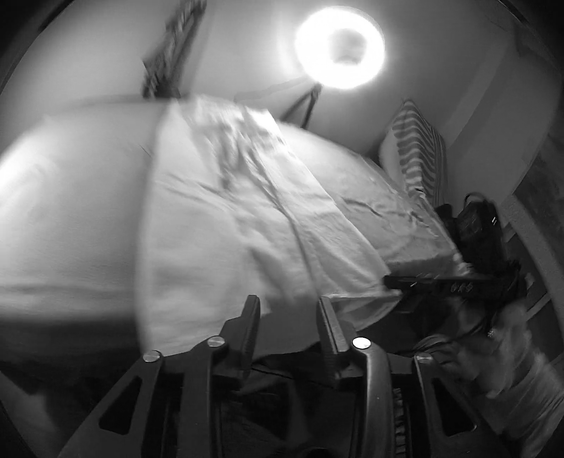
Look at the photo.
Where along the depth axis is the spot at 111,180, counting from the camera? 6.7 inches.
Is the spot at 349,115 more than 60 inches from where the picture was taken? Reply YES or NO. NO.
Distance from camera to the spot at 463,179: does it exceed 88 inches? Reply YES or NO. NO.
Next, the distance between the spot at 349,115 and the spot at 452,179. 34.2 inches.
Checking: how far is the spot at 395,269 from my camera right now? 12.1 inches.
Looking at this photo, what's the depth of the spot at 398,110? 30.3 inches.
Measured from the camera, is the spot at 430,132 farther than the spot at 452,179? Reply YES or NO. NO.
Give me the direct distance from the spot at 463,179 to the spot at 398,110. 27.0 inches.
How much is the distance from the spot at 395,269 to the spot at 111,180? 15.9 inches.
